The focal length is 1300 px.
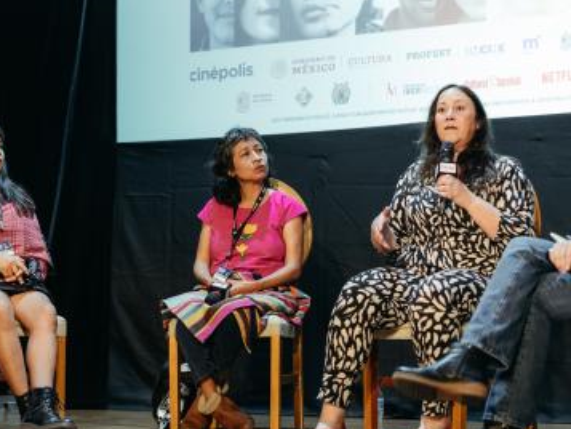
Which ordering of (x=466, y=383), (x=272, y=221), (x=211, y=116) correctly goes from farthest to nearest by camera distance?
(x=211, y=116) → (x=272, y=221) → (x=466, y=383)

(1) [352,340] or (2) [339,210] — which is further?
(2) [339,210]

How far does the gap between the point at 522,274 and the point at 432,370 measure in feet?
1.01

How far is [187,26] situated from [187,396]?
165cm

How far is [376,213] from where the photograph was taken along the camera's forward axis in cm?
483

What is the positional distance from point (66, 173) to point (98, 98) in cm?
35

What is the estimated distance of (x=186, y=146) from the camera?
518cm

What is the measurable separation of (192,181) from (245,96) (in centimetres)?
44

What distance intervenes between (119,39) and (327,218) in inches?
47.0

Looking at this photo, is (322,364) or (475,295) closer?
(475,295)

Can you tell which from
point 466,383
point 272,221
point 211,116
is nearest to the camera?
point 466,383

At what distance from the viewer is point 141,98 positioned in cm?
526

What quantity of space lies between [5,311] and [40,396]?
0.31 meters

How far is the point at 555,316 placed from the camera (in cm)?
288

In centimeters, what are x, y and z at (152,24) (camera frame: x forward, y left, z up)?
(527, 54, 77)

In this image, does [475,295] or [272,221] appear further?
[272,221]

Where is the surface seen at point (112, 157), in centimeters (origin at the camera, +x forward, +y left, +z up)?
(540, 71, 23)

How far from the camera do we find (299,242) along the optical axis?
4.23 m

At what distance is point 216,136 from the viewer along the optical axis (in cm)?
508

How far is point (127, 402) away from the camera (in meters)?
5.35

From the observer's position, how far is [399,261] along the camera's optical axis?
388 centimetres

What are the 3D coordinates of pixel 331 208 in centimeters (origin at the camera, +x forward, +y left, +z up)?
(491, -18, 2)

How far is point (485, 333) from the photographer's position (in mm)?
2805
